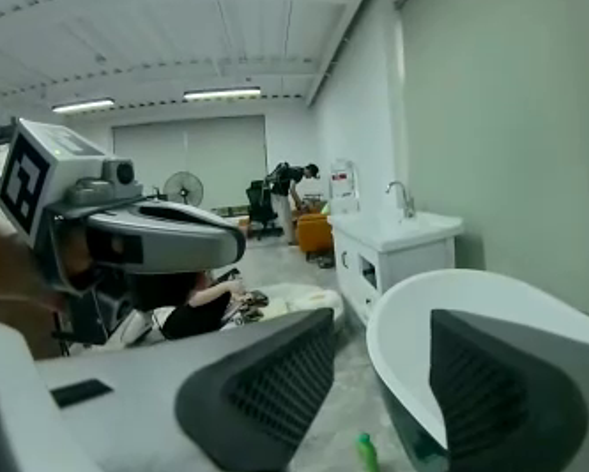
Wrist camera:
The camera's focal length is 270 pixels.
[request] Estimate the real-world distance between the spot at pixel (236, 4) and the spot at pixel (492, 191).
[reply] 271 cm
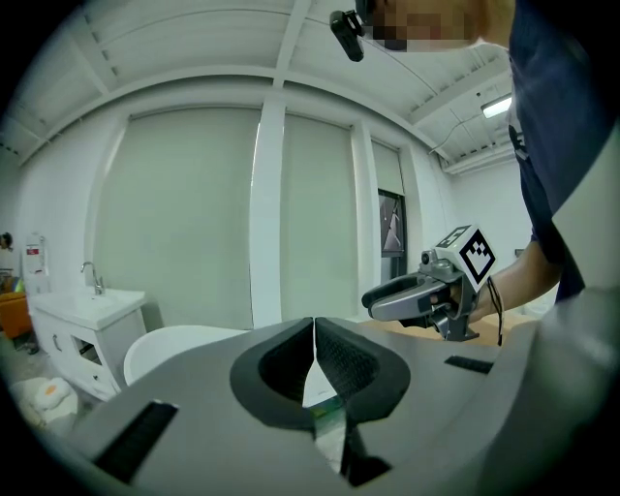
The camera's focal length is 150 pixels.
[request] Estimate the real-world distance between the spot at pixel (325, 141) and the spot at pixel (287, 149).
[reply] 44 cm
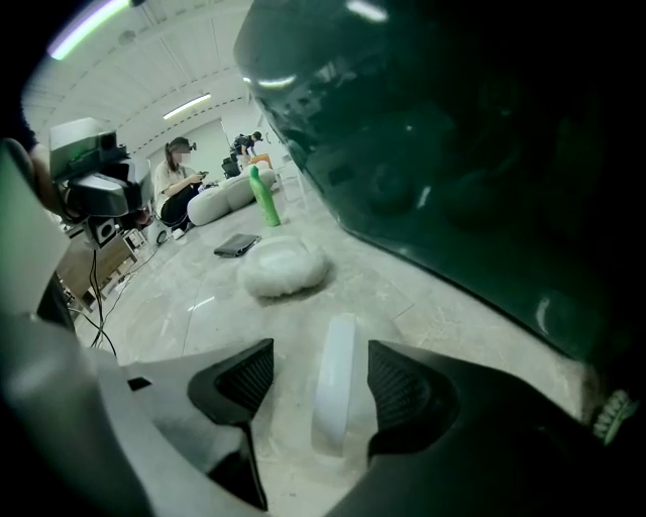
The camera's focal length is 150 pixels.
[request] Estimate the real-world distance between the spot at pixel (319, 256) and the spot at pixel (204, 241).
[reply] 73 cm
